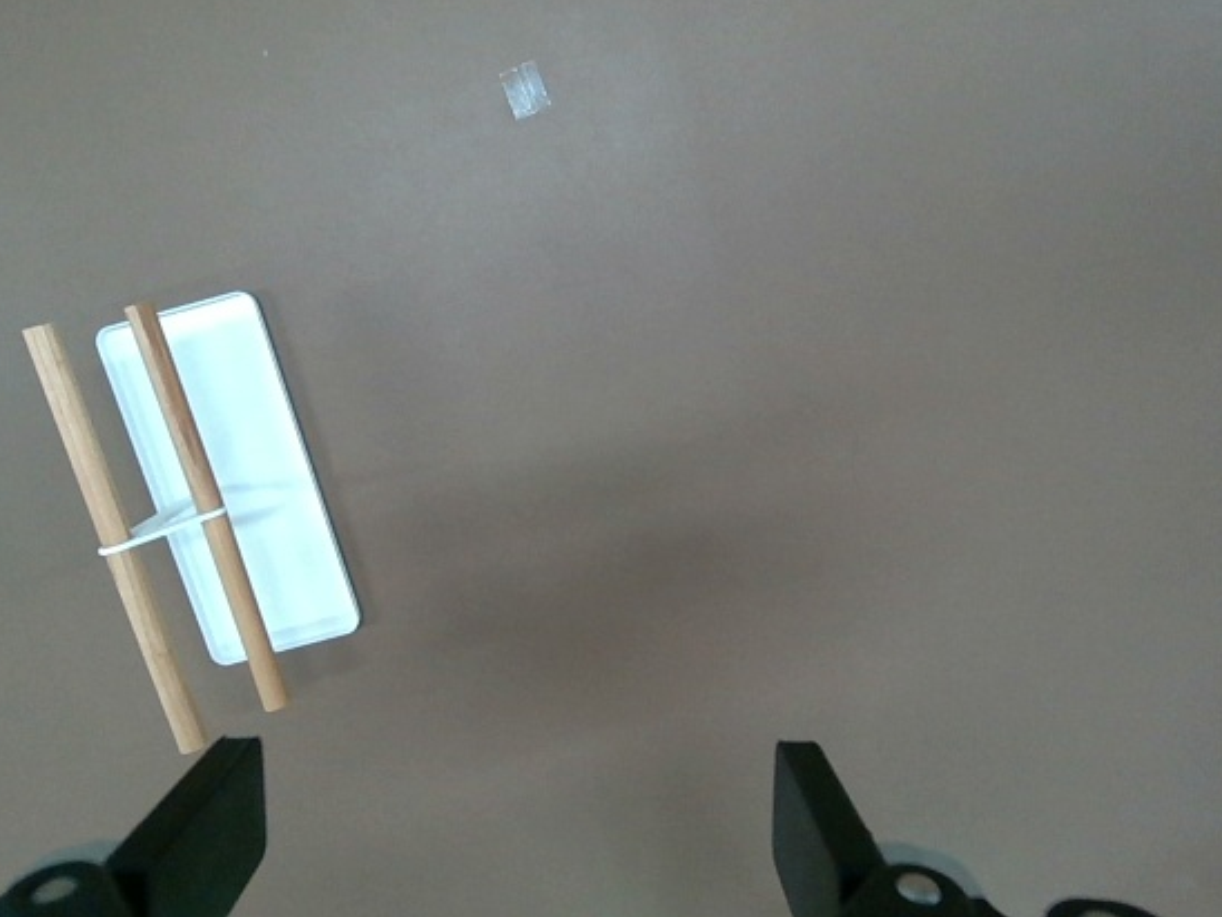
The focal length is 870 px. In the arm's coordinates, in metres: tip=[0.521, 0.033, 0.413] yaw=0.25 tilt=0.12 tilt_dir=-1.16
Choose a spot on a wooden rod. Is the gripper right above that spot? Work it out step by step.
Wooden rod: at (47, 353)
Spot straight below the gripper: (551, 395)
Gap right in the image ≈ -0.251 m
Gap up in the image ≈ 0.049 m
Image right, in the arm's axes = (cos(yaw), sin(yaw)) = (cos(0.25), sin(0.25)) = (0.969, 0.247)
Image up, in the arm's axes = (-sin(yaw), cos(yaw)) = (-0.247, 0.969)
Move = gap right · image right + gap up · image up = -0.251 · (0.969, 0.247) + 0.049 · (-0.247, 0.969) = (-0.255, -0.015) m
New position = tip + move = (0.521, 0.033) + (-0.255, -0.015) = (0.266, 0.018) m
Distance to move = √((-0.255)² + (-0.015)²) = 0.255 m
Lined up (within 0.02 m)? 0.255 ≥ 0.02, so no
